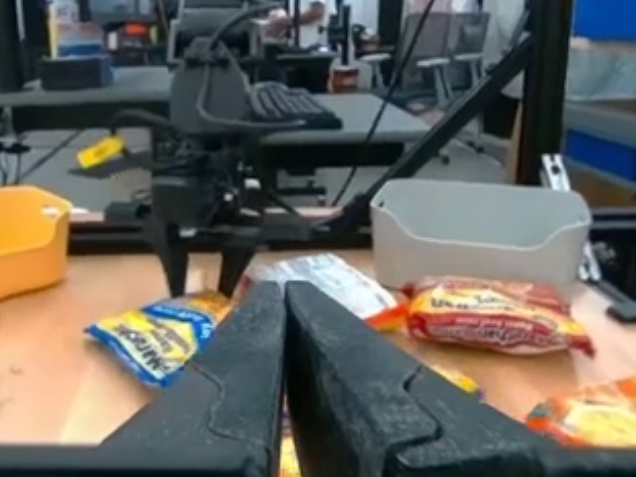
Measured from the camera, pixel (358, 168) is 1.138 metres away.
The z-distance from the camera to pixel (332, 150) is 1.127 metres.
Seen from the camera, of pixel (610, 3) and pixel (618, 236) the further one is pixel (610, 3).
The estimated depth of pixel (305, 414) from the camera is 0.091 metres.
From the look of it, pixel (221, 162) is 0.538 metres from the camera.
